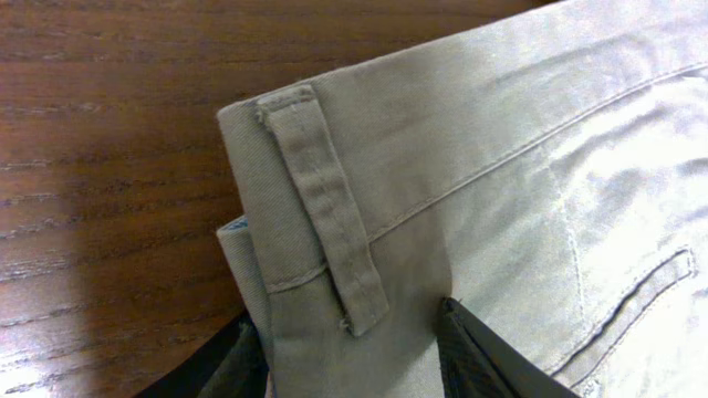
**Question:** Check whether the distance from the camera to the point at (684, 304) is below 30cm.
A. Yes B. No
**Answer:** A

**Question:** Estimate the camera's range to the point at (612, 374).
A. 19.5cm B. 12.7cm
**Answer:** B

**Question:** What's the camera depth reading for the point at (333, 81)?
A. 4.8cm B. 8.3cm
**Answer:** B

**Question:** Estimate depth: the point at (54, 74).
A. 15.6cm B. 7.2cm C. 3.3cm D. 34.0cm
**Answer:** B

**Question:** Camera distance of the point at (659, 168)?
A. 6.2cm B. 9.0cm C. 19.2cm D. 13.2cm
**Answer:** D

**Question:** Guess how far the point at (248, 51) is from the lens.
A. 18.7cm B. 9.0cm
**Answer:** B

